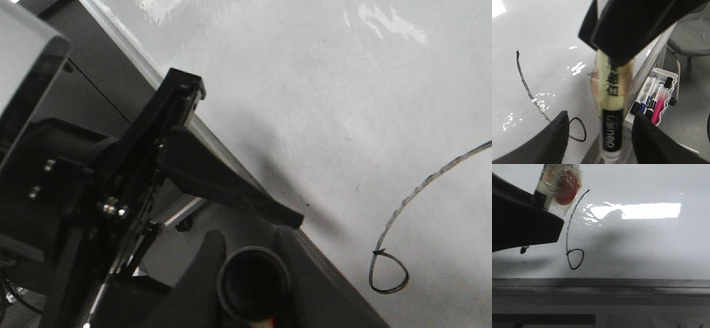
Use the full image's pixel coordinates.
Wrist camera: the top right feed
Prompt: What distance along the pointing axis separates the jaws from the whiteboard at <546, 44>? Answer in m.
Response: 0.104

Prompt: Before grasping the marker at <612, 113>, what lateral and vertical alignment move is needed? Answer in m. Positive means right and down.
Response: (0.006, -0.018)

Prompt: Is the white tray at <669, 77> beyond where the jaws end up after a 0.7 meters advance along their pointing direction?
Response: no

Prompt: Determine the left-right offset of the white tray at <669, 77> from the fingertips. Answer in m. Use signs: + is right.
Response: 0.212

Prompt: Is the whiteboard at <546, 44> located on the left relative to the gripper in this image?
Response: yes

